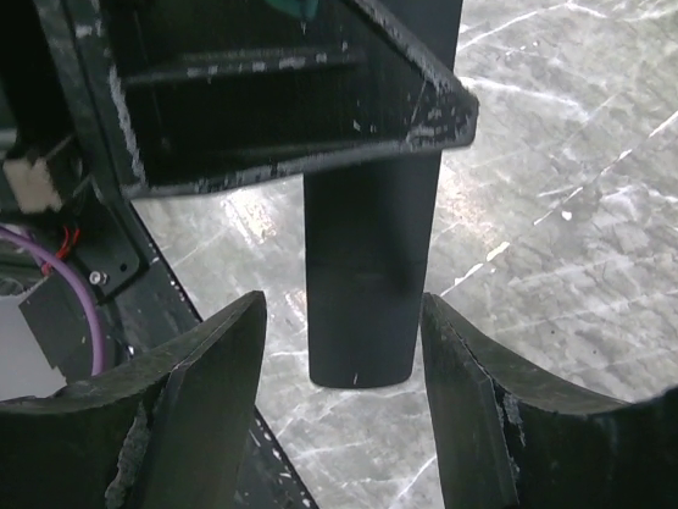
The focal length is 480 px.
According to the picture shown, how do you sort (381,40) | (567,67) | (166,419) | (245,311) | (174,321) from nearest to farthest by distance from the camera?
(166,419), (381,40), (245,311), (567,67), (174,321)

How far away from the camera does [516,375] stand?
8.3cm

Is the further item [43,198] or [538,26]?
[538,26]

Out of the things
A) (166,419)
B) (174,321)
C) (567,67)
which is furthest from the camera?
(174,321)

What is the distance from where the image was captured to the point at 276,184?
37.2cm

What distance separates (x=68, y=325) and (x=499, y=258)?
34.0 cm

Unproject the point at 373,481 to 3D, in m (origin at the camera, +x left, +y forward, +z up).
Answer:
(-0.024, 0.324, -0.153)

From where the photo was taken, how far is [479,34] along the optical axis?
348mm

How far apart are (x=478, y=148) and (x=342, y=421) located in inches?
8.45

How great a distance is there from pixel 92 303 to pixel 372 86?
1.091 ft

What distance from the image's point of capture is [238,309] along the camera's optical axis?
5.03 inches

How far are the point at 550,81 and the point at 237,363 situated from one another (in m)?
0.313

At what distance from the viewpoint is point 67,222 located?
0.400 m

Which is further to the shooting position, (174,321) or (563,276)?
(174,321)

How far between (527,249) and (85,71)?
11.50 inches

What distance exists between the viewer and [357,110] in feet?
0.363

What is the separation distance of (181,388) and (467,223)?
279mm

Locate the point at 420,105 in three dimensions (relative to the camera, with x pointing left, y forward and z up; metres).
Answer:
(-0.019, 0.113, 0.035)

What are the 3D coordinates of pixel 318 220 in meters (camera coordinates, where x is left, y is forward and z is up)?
(0.006, 0.139, 0.010)

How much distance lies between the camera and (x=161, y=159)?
0.338 feet

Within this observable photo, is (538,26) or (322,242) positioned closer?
(322,242)

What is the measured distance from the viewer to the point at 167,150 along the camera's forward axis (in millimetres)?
105

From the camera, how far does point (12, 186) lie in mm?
83
